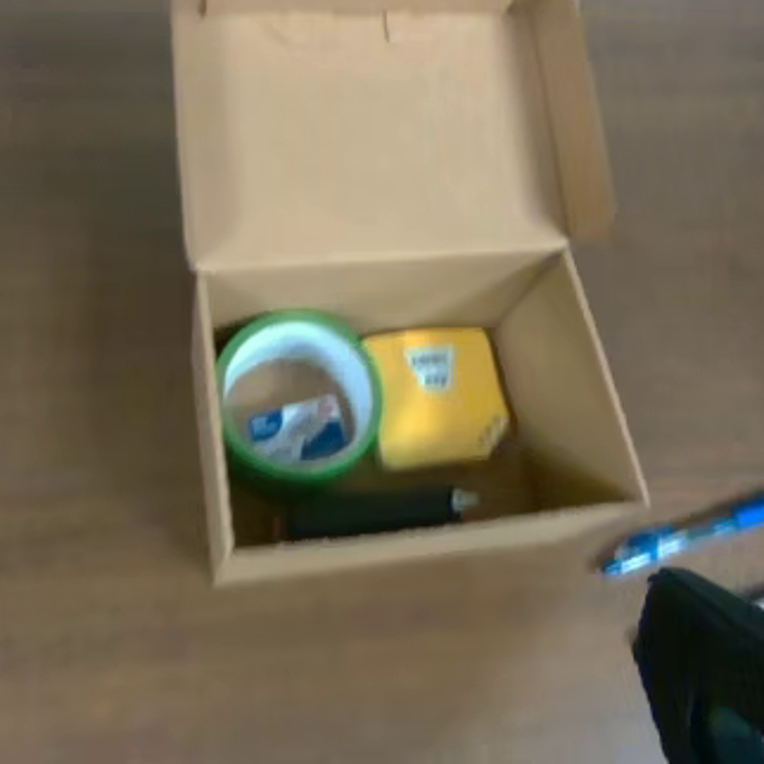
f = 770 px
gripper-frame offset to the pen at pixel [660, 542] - right by 22 centimeters; down by 22 centimeters; forward by 26 centimeters
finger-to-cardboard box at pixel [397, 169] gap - 32 centimeters
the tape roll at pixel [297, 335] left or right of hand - right
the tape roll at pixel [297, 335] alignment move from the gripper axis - right by 1 centimeter / down by 11 centimeters
